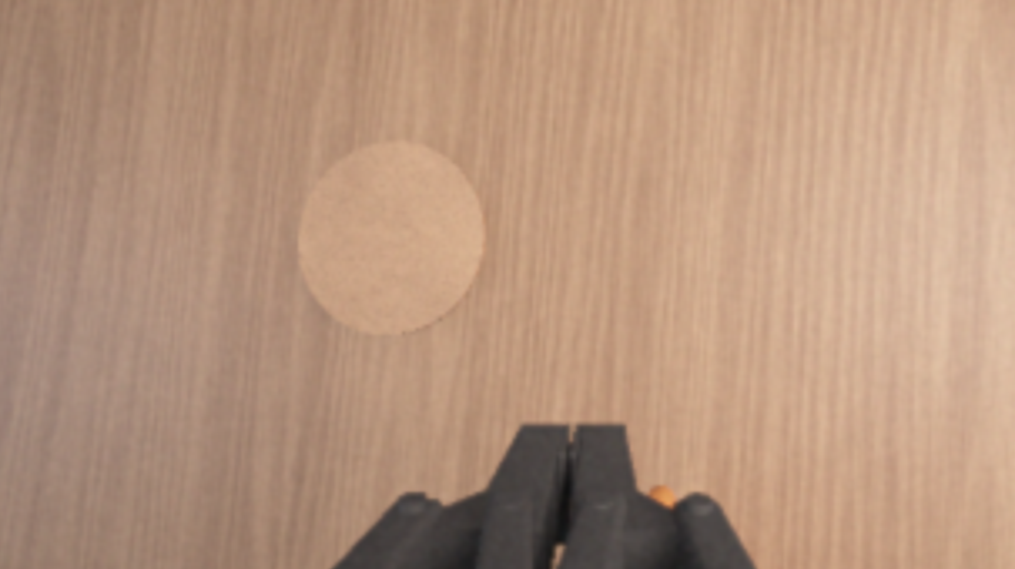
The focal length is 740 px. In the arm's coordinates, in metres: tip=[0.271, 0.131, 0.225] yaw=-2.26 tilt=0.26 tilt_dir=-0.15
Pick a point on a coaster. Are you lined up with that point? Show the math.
Coaster: at (393, 239)
Going straight down, the gripper lands at: (652, 391)
Gap right in the picture: about -0.125 m
Gap up in the picture: about 0.071 m
Picture right, in the arm's axes = (cos(yaw), sin(yaw)) = (cos(-2.26), sin(-2.26)) = (-0.636, -0.772)
Picture up, in the arm's axes = (-sin(yaw), cos(yaw)) = (0.772, -0.636)
Move = gap right * picture right + gap up * picture up = -0.125 * (-0.636, -0.772) + 0.071 * (0.772, -0.636) = (0.134, 0.051) m
Target = tip + move = (0.271, 0.131) + (0.134, 0.051) = (0.405, 0.182) m
Distance to move = sqrt(0.134^2 + 0.051^2) = 0.143 m
Lined up (within 0.02 m)? 0.143 >= 0.02, so no
